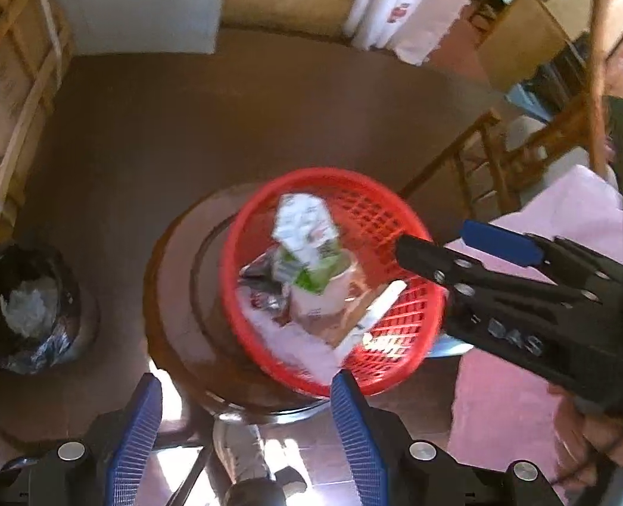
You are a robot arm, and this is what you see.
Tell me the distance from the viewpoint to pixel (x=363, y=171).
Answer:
109.4 cm.
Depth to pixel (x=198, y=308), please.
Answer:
44.0 cm.
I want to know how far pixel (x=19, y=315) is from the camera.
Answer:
56.3 cm.
